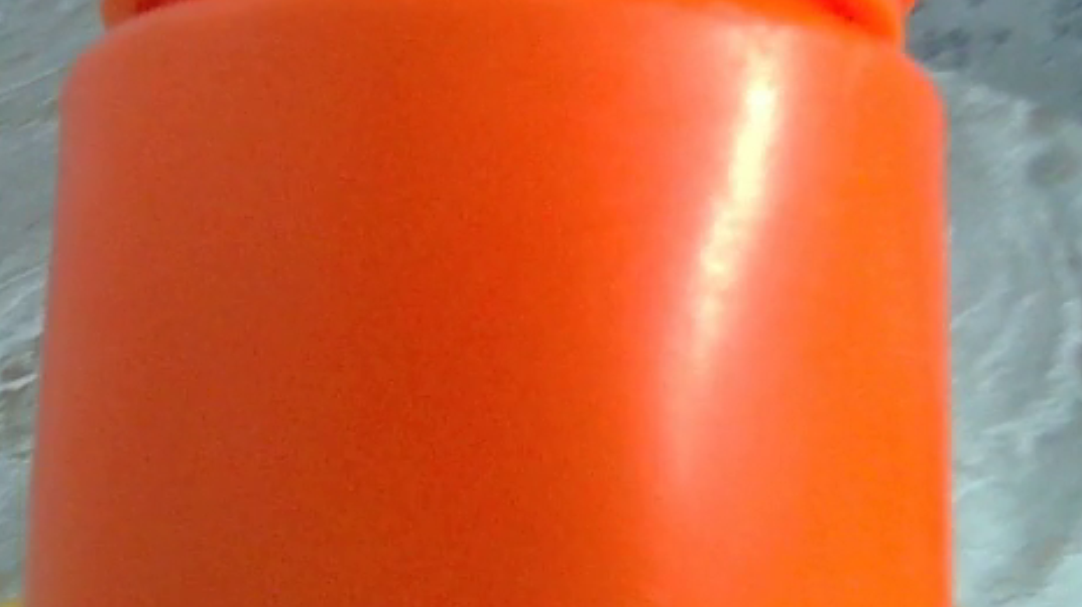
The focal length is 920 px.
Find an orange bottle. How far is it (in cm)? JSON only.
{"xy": [494, 426], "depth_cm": 4.6}
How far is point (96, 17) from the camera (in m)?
0.462
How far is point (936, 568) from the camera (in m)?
0.055
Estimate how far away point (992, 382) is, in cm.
38.4
